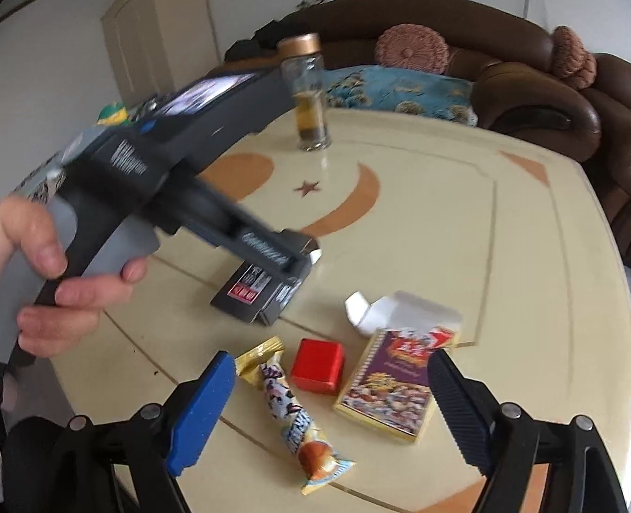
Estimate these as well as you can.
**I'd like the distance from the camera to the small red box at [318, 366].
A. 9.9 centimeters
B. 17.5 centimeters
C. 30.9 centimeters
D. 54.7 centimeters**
B

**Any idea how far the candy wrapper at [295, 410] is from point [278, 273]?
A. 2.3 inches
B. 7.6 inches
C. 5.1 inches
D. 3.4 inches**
D

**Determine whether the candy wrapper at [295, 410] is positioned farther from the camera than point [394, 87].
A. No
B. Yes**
A

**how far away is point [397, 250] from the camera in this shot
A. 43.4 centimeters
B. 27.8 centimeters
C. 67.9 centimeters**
B

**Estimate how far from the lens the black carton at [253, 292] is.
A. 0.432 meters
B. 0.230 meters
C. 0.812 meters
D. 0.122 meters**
B

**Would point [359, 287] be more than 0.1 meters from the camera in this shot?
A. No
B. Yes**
B

